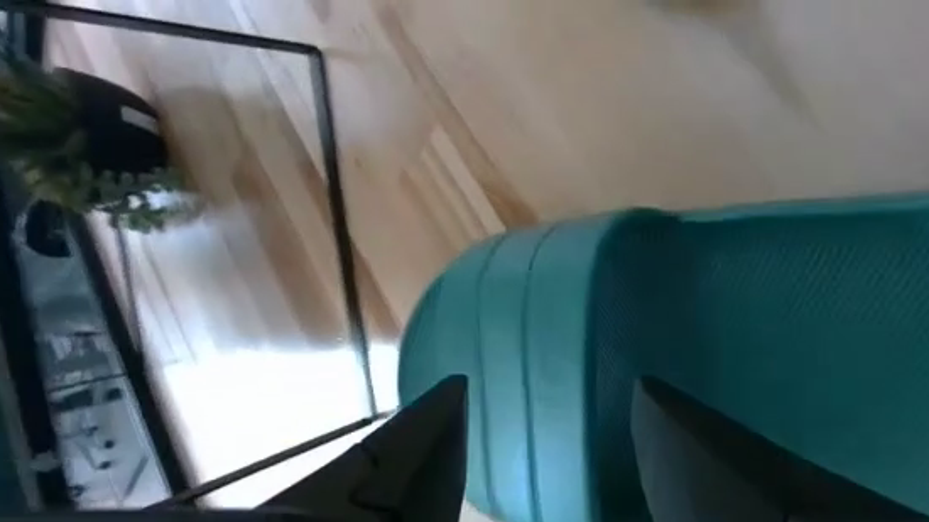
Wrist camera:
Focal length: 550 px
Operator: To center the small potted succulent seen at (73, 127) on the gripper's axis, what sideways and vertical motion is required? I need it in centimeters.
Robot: 31.3 to the left; 4.6 up
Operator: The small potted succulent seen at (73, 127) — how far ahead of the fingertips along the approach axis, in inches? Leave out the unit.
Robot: 11.6
